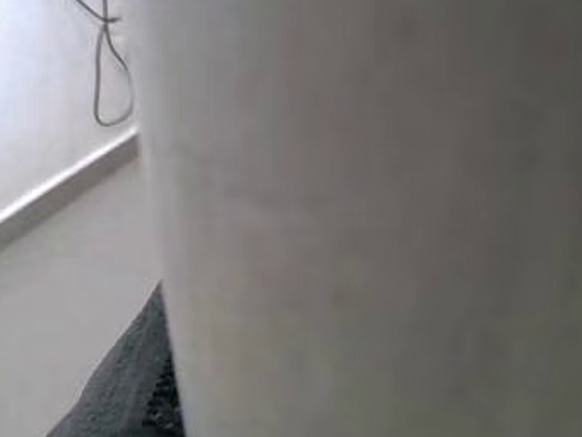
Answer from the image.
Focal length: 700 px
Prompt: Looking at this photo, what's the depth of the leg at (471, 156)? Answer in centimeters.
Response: 4.6 cm.

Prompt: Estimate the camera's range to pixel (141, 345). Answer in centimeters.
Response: 7.4 cm.

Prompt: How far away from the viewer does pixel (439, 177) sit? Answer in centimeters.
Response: 4.7 cm.

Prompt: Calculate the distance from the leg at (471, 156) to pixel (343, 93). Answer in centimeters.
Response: 1.0 cm.

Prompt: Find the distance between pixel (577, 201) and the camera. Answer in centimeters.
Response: 4.6 cm.

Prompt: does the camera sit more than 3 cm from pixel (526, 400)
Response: Yes.

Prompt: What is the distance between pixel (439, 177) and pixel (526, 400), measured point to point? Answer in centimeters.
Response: 2.1 cm.

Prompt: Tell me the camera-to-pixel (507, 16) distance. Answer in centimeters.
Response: 4.2 cm.

